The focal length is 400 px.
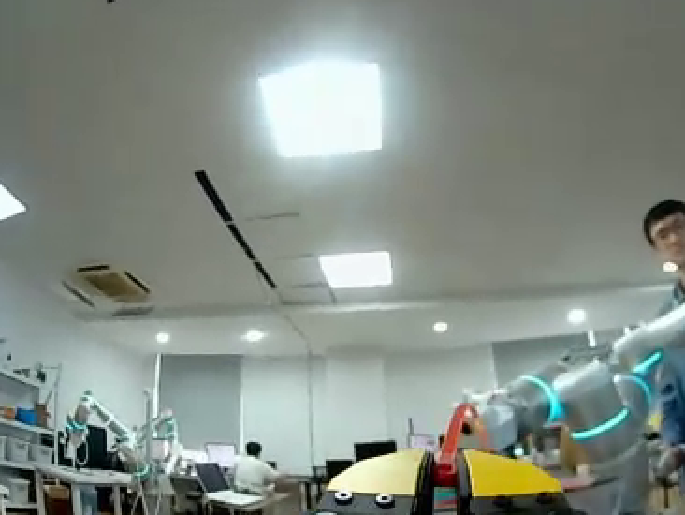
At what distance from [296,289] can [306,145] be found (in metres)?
2.021

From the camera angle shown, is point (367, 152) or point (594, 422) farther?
point (367, 152)

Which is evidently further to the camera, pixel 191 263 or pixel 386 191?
pixel 191 263

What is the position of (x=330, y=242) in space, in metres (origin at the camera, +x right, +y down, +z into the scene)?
(-0.099, -0.118, 3.163)

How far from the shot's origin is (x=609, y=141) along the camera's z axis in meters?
1.953

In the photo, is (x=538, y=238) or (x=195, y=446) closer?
(x=538, y=238)

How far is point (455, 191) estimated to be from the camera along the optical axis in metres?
2.551

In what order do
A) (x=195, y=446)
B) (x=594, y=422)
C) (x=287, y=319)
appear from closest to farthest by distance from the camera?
1. (x=594, y=422)
2. (x=287, y=319)
3. (x=195, y=446)

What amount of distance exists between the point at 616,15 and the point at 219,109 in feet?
6.536

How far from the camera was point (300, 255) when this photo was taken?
3.352 meters

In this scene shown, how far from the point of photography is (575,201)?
99.94 inches

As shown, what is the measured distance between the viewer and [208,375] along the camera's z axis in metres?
5.842

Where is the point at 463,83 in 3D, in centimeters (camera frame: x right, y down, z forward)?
(54.8, -87.1, 176.1)

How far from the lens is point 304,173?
8.003 ft

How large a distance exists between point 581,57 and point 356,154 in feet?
4.410

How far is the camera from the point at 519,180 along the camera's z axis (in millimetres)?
2392

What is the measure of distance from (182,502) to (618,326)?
6998mm

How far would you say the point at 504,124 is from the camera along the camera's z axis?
197.6 centimetres

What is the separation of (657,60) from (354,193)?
6.572 ft

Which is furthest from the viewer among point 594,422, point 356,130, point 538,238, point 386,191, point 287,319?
point 287,319

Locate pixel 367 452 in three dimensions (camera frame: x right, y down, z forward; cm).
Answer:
(20.4, 232.7, 437.9)

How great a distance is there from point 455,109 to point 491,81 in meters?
0.255

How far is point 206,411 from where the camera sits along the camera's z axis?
18.347 feet
